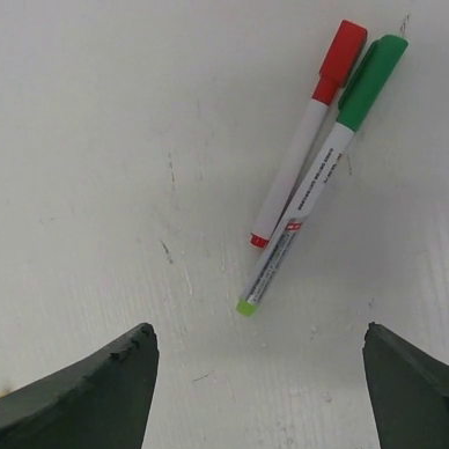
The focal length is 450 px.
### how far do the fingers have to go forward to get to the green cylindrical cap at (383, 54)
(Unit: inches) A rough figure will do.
4 inches

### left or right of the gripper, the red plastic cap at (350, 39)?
right

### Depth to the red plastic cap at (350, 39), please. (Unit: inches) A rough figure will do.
7 inches

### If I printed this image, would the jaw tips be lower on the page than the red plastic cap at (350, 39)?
yes

